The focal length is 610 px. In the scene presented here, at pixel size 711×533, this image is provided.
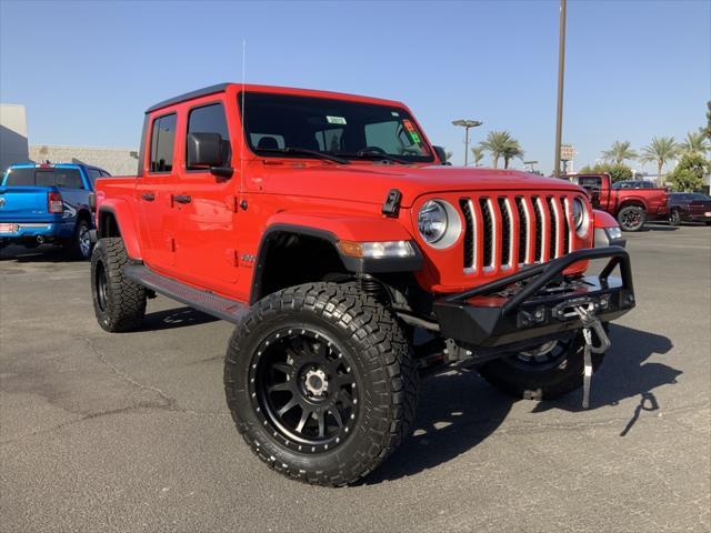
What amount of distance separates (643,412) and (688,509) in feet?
4.03

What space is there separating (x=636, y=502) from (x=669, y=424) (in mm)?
1090

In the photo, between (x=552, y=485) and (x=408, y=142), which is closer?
(x=552, y=485)

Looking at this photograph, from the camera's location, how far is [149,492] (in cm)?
278

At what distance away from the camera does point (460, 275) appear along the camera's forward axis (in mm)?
2869

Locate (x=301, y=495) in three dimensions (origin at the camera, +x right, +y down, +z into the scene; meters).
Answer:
(-0.25, 1.05, 2.77)

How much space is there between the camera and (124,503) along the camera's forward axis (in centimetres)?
268

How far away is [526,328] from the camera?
2.65m

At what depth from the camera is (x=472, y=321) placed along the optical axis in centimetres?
261

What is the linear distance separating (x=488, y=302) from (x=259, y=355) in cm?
113

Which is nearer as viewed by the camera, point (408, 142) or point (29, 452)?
point (29, 452)

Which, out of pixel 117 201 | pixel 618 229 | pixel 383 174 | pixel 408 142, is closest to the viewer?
pixel 383 174

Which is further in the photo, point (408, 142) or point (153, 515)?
point (408, 142)

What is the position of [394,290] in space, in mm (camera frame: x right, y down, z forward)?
(194, 117, 2973)

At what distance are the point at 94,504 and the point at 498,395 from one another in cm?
257

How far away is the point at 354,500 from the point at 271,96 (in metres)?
2.66

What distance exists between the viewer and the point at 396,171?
3.29m

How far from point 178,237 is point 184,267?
235 millimetres

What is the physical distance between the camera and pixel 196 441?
3.32 meters

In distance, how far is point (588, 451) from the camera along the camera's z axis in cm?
323

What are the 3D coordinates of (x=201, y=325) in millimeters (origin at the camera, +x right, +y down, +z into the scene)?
(-1522, 588, 5988)

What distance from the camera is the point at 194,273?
4.29m

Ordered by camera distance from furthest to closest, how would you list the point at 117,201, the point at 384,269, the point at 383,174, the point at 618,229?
the point at 117,201
the point at 618,229
the point at 383,174
the point at 384,269
